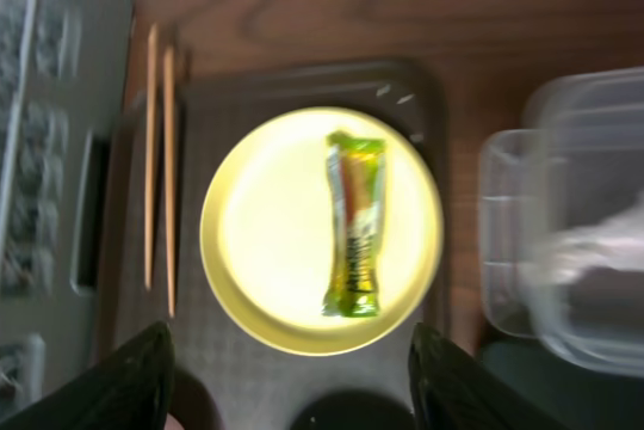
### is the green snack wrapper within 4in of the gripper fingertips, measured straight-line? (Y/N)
N

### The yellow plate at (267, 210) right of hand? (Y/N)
N

